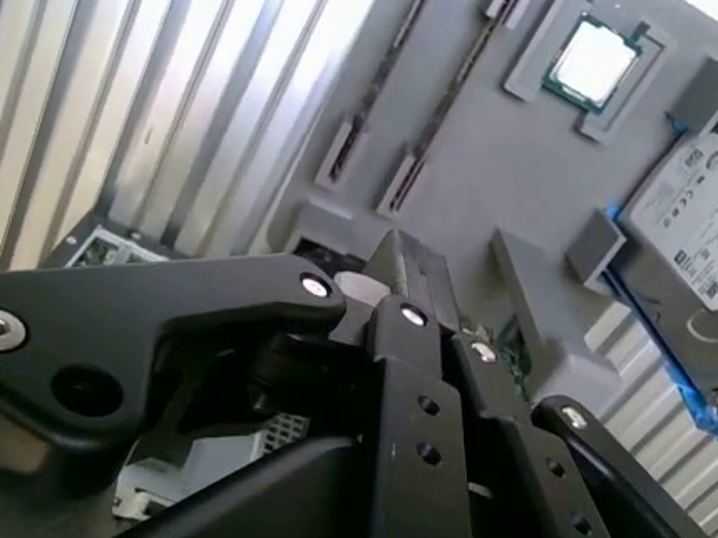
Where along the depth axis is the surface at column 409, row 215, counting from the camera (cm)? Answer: 37.4 cm
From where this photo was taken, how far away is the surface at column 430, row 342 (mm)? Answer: 114 mm
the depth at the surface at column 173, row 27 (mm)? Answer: 337 mm
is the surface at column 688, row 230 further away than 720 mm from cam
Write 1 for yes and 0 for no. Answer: 0
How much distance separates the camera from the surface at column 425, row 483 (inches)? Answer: 3.1 in
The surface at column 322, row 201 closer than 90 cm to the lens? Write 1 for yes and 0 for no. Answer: 1
